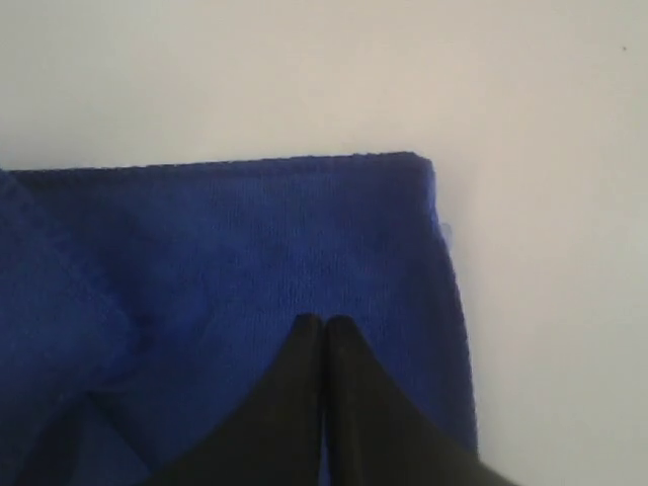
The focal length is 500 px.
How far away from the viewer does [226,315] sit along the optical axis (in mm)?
158

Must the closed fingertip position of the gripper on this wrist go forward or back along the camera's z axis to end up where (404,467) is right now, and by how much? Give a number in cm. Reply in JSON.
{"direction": "back", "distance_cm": 5.8}

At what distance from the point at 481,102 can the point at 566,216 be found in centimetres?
4.6

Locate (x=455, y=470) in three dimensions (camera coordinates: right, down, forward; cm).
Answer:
(1.6, 3.1, 6.2)

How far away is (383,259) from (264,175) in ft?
0.157

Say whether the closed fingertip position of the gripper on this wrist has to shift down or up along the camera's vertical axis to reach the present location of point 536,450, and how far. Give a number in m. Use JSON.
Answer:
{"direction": "down", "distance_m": 0.033}

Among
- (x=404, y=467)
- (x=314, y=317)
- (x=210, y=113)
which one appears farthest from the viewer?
(x=210, y=113)

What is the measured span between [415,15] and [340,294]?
10.0 cm

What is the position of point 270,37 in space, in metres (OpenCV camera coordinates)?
(-0.018, -0.065, 0.177)

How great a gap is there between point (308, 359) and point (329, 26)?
0.126 metres

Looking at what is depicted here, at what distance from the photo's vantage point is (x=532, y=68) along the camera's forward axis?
0.553 ft

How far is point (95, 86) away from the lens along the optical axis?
0.581 feet

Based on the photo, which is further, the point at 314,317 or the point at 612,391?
the point at 612,391

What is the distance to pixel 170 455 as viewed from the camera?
15.0 centimetres

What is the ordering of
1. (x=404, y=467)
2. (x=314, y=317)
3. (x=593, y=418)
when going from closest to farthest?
(x=404, y=467), (x=314, y=317), (x=593, y=418)

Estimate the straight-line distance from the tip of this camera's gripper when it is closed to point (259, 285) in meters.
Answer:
0.045

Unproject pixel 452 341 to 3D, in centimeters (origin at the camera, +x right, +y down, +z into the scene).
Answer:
(3.9, 3.6, 15.1)

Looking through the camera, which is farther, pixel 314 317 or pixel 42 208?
pixel 42 208

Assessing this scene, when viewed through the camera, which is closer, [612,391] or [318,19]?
[612,391]

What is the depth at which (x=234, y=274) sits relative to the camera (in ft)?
0.526

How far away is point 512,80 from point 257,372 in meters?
0.126

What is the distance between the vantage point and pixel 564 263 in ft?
0.505

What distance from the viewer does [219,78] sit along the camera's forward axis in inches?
6.88

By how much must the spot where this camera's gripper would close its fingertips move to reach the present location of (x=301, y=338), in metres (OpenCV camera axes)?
(-0.004, -0.008, -0.019)

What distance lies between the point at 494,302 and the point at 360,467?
0.336ft

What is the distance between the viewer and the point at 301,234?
6.36 inches

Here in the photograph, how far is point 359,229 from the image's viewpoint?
0.526 ft
